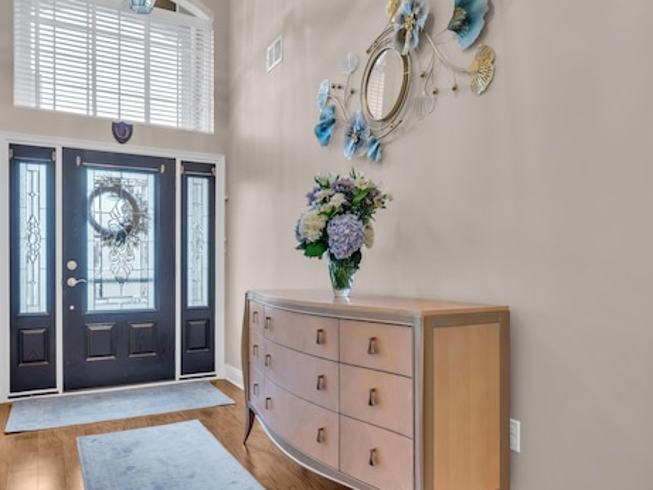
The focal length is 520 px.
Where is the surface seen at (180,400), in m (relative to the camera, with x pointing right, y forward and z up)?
(-1.23, 4.39, -1.31)

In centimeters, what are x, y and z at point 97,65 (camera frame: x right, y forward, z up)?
(-208, 489, 162)

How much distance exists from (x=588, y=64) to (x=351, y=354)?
1.37 meters

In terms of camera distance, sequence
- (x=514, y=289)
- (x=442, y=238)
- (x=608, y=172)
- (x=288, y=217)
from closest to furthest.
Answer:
(x=608, y=172) < (x=514, y=289) < (x=442, y=238) < (x=288, y=217)

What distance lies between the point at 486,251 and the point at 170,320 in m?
3.66

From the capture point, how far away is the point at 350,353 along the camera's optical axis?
2124 millimetres

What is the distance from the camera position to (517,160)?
6.65ft

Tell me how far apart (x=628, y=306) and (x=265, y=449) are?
234cm

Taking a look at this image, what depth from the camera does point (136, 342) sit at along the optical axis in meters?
4.90

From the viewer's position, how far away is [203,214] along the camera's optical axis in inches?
207

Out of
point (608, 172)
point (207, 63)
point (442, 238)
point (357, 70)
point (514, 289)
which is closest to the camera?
point (608, 172)

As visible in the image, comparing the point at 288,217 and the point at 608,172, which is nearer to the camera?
the point at 608,172

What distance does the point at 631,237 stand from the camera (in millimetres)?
1623

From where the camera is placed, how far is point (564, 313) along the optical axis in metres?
1.82

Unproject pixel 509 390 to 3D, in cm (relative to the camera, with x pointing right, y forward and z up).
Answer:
(72, 199, -57)

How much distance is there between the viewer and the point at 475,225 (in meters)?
2.22

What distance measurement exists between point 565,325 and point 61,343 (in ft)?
14.0

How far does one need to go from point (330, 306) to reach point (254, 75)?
310 cm

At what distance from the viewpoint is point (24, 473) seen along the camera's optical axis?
2.88m

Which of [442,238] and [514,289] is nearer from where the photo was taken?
[514,289]

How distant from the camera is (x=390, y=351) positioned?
6.28 feet

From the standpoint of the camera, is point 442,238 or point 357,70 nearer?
point 442,238

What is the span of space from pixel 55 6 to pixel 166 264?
2.43m
